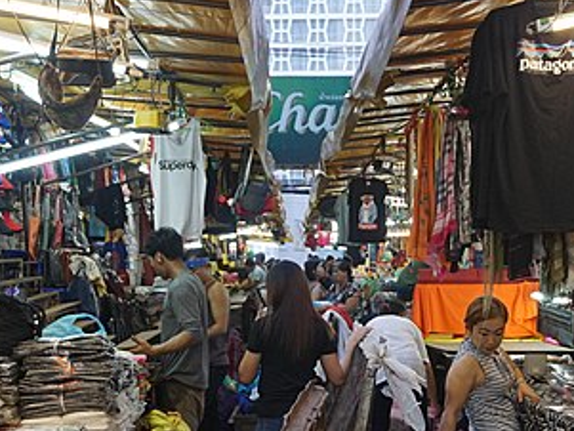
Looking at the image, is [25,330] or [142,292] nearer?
[25,330]

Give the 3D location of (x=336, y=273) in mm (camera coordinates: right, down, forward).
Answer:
(891, 1041, 16840)

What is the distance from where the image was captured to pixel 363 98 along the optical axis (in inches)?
244

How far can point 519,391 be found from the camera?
18.3 ft

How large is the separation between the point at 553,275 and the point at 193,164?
4250 millimetres

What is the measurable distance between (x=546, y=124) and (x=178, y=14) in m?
2.34

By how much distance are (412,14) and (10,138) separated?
5.38m

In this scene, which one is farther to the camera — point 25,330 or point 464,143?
point 464,143

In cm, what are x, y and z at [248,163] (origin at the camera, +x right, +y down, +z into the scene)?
(-52, -73, 1333)

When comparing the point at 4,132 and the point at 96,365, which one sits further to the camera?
the point at 4,132

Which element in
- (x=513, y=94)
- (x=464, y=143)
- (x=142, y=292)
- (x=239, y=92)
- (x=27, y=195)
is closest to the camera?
(x=513, y=94)

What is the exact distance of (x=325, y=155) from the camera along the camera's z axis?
372 inches

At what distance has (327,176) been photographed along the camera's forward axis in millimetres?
13771

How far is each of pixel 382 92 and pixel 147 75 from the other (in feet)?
6.29

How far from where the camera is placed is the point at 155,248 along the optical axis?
7055 mm

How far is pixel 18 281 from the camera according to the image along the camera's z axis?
9306mm

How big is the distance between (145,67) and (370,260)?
20.8m

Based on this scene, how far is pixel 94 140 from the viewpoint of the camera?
9.17m

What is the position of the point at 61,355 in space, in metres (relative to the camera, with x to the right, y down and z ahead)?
(-1.19, 0.74, 5.07)

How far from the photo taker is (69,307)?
996 centimetres

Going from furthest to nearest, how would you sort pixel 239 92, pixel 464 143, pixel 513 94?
pixel 239 92 > pixel 464 143 > pixel 513 94

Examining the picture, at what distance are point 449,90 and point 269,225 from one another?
64.5 feet

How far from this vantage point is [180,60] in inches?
287
